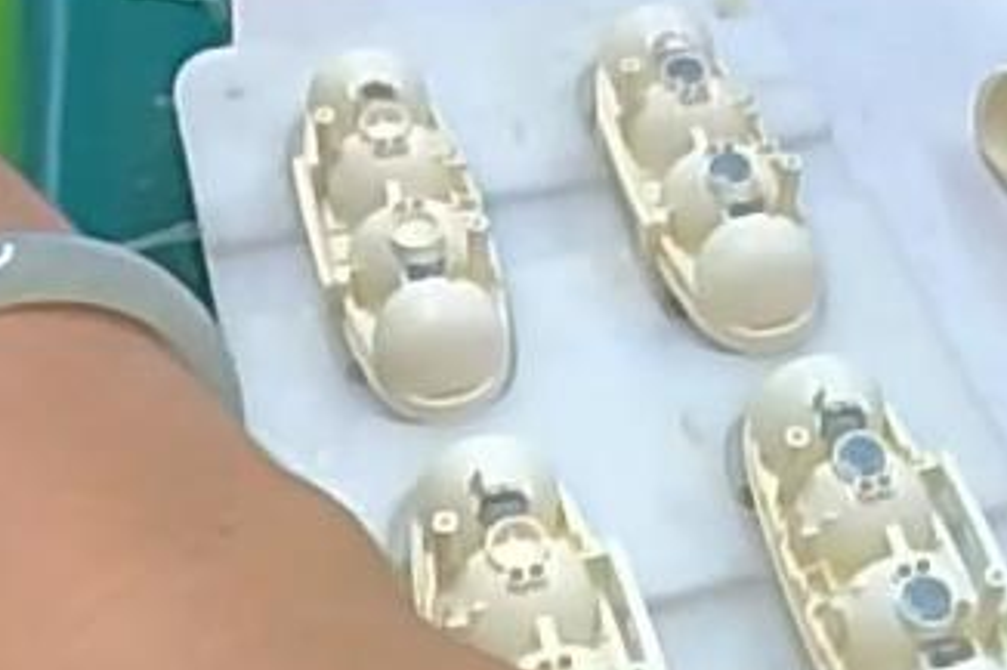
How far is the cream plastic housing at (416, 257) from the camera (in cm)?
27.5
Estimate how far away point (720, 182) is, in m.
0.278
